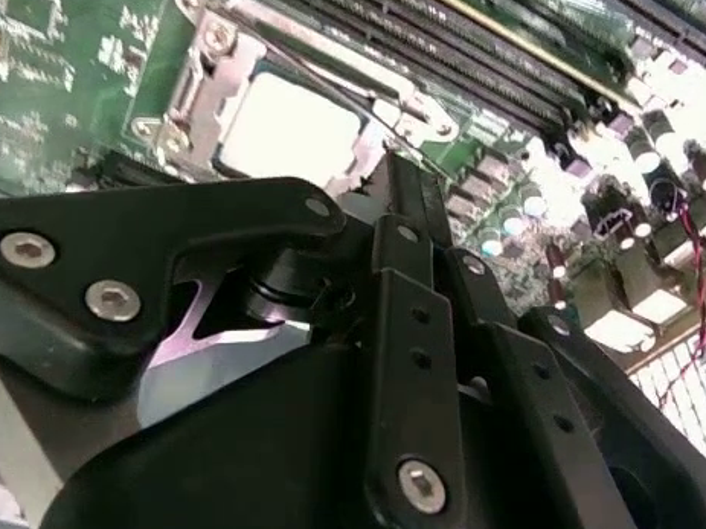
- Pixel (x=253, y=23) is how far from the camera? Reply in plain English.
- Around 18.7 centimetres.
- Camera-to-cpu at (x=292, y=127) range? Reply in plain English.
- Approximately 20.7 centimetres.
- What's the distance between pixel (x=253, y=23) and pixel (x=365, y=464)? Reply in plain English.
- I get 15.9 centimetres.
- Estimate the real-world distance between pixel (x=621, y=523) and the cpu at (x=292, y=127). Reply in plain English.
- Approximately 16.4 centimetres.
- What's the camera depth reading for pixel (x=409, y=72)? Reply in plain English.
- Depth: 19.8 centimetres.
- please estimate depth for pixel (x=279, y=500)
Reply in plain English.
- It's about 6.6 centimetres away.
